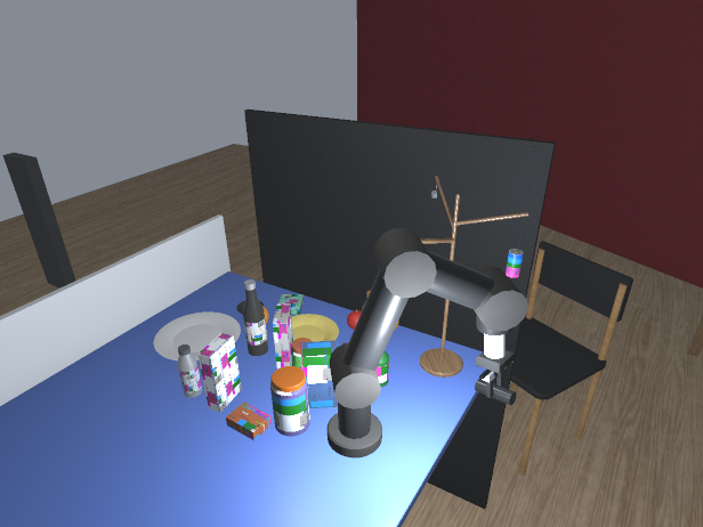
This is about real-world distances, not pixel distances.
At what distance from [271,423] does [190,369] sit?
25.2 cm

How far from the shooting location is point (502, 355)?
1115 millimetres

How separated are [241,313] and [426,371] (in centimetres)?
62.9

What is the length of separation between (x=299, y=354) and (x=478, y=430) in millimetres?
933

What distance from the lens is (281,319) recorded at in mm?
1308

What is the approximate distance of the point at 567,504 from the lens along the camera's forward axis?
2049mm

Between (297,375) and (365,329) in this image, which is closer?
(365,329)

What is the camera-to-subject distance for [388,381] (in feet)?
4.466

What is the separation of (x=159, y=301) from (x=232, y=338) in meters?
0.546

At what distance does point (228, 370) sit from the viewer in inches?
49.55

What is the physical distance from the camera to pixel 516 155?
1.420m

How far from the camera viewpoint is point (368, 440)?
1.128m

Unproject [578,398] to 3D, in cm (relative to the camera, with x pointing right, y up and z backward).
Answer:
(115.3, -69.4, -260.6)

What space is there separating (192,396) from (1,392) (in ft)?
1.619

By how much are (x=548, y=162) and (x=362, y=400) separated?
814mm

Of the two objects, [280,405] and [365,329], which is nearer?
[365,329]

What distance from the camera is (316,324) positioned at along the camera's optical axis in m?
1.596

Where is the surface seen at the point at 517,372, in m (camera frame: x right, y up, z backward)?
(0.677, -0.449, -2.085)

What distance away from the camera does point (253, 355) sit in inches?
57.58

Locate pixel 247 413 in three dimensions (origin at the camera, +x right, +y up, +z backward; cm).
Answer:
(-25.5, -36.7, -121.3)
